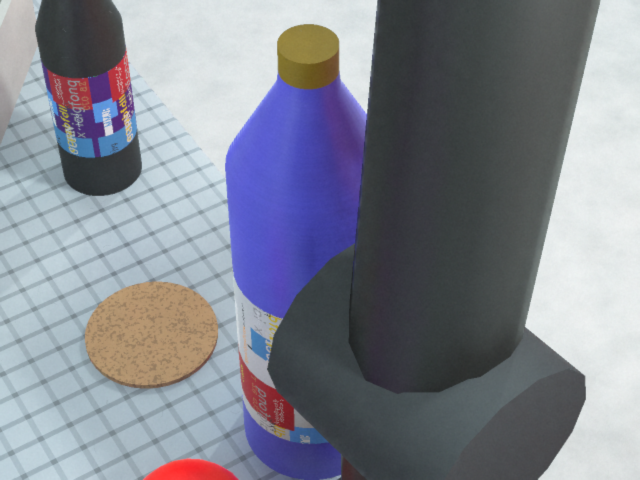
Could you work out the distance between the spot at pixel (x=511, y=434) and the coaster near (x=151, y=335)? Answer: 0.373m
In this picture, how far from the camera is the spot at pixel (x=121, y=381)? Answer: 0.889m
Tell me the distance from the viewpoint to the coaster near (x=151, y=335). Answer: 0.915m
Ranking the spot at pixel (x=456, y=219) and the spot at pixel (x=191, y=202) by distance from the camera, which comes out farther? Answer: The spot at pixel (x=191, y=202)
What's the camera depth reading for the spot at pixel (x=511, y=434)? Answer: 0.600m
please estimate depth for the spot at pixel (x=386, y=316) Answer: 0.568m
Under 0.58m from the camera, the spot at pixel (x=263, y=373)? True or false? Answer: False
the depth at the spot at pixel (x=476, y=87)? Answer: 0.470m
